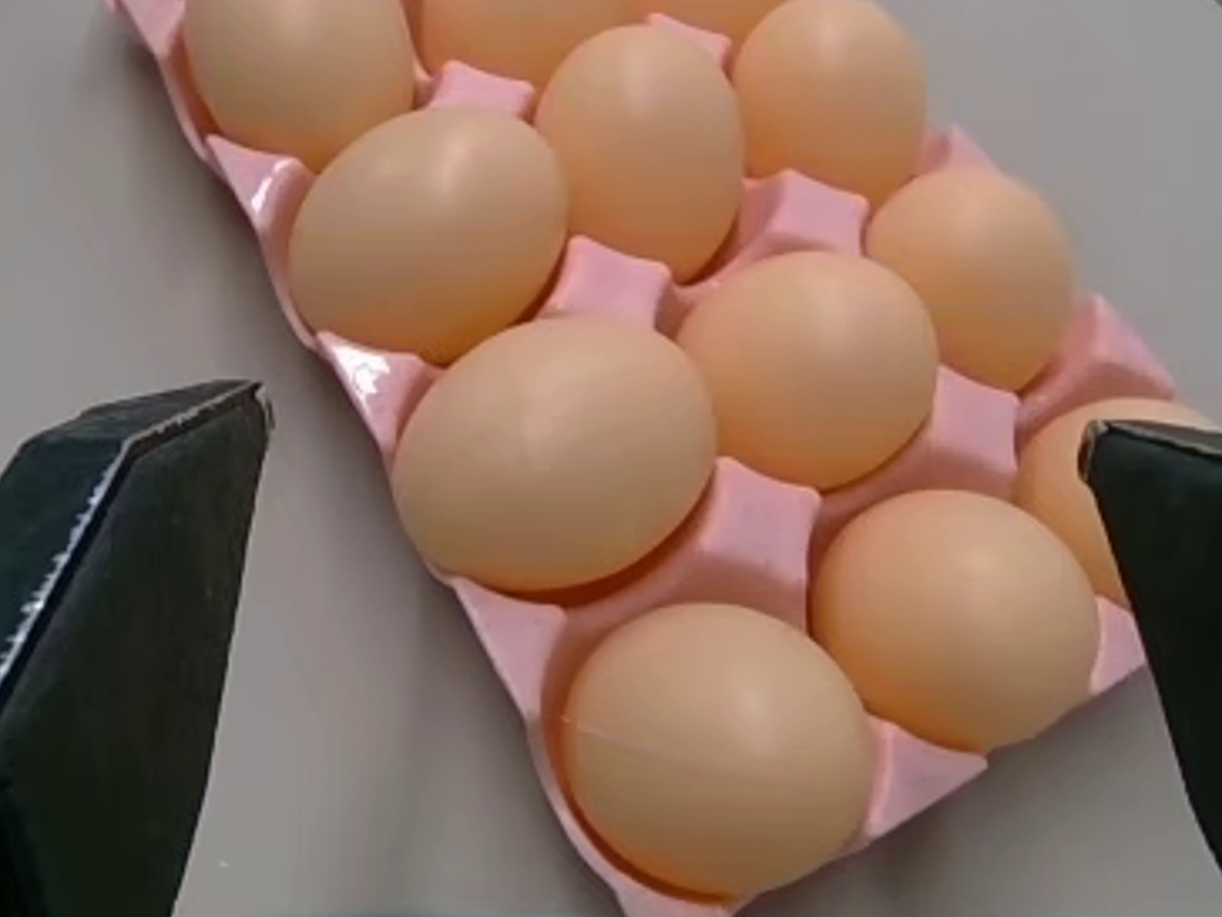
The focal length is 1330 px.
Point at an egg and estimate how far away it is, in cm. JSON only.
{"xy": [720, 757], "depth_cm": 17.0}
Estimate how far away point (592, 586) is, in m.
0.193
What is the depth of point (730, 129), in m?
0.234
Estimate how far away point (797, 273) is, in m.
0.212
